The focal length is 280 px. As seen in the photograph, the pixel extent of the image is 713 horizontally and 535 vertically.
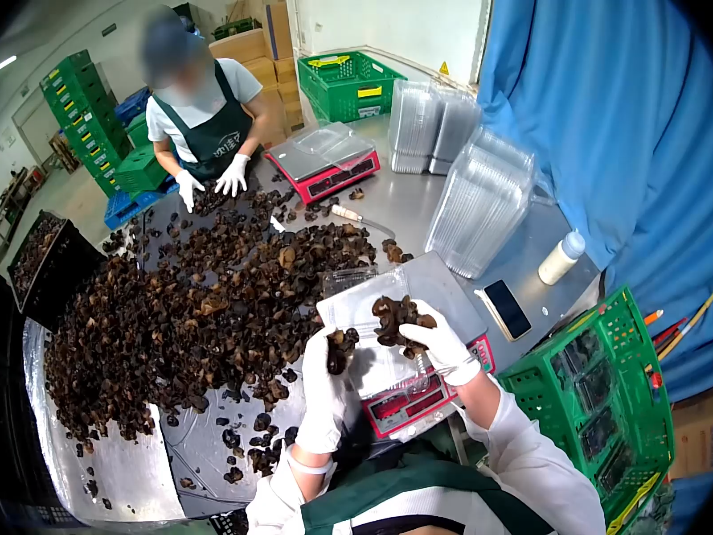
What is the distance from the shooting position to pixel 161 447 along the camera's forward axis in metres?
0.460

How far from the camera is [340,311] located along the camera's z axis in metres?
0.546

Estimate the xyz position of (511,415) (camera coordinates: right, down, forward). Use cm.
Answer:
(23.7, 22.1, 32.3)

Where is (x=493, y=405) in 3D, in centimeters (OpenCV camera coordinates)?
(20.7, 20.5, 33.7)

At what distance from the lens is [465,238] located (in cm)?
59.9

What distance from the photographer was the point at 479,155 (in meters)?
0.540

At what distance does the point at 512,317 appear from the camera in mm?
631

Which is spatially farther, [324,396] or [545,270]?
[545,270]

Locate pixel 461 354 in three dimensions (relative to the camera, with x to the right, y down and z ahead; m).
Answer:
(0.152, 0.125, 0.363)

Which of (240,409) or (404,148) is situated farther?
(404,148)

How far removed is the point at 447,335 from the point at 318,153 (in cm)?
67.1

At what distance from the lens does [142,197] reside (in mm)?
1903

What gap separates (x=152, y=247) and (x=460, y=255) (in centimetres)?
100.7

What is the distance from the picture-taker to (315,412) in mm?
339

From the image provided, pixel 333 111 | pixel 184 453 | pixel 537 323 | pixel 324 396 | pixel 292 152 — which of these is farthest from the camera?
pixel 333 111

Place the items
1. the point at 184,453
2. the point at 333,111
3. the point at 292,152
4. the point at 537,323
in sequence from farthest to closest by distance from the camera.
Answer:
the point at 333,111
the point at 292,152
the point at 537,323
the point at 184,453

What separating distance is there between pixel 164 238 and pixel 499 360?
1.122 meters

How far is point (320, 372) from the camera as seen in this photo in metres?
0.355

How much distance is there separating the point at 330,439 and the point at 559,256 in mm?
697

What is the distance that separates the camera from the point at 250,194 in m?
0.876

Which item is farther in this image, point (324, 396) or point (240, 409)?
point (240, 409)

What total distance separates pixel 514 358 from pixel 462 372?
0.365m

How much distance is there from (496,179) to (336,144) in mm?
529
